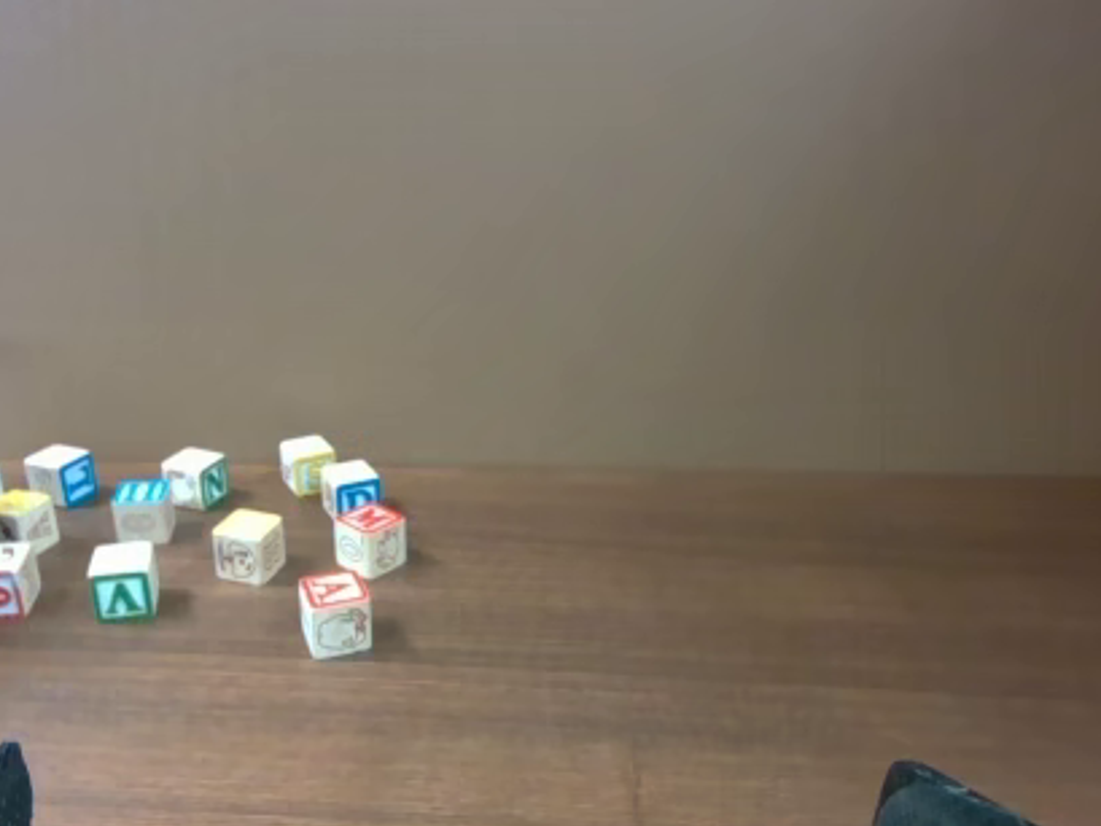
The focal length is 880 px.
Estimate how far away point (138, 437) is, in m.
0.641
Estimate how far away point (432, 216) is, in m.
0.567
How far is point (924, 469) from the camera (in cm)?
64.0
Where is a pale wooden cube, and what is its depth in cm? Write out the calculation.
Position in the image: (249, 536)
Opposite edges: (249, 512), (249, 582)
Span in the image = 582 - 512 = 70 px
True span ~ 3.9 cm
Depth = focal length * true span / span in the image = 880 * 3.9 / 70 = 49.0 cm
